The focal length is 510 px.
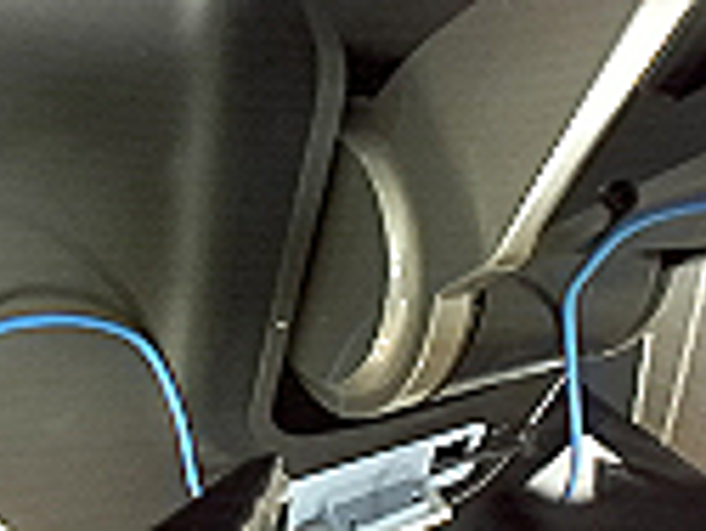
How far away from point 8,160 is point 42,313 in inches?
2.27

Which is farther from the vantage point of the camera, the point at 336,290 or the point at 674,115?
the point at 336,290

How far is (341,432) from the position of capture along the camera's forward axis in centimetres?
26.9

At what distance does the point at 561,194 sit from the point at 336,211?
0.083 m

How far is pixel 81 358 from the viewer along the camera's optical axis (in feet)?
0.658

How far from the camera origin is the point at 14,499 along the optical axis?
0.206 meters

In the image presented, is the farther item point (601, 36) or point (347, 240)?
point (347, 240)

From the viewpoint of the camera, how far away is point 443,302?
0.163 meters

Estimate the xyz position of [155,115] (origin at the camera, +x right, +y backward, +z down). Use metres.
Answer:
(-0.074, -0.188, -0.056)

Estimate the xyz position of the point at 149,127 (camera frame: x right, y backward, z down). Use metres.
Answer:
(-0.076, -0.188, -0.052)

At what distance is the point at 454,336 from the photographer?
0.170 metres

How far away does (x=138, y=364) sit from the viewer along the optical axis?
21.6cm

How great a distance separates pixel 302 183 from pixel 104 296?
0.092m

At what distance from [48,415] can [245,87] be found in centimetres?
15.4

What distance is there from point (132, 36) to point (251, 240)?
0.272 feet

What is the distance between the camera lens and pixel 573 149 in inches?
5.27

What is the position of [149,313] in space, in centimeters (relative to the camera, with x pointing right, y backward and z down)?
(-8.7, -21.2, 2.0)

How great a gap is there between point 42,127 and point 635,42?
17.9 centimetres

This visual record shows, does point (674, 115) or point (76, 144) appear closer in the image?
point (674, 115)

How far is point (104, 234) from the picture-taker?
192mm

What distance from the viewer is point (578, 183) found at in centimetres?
13.8
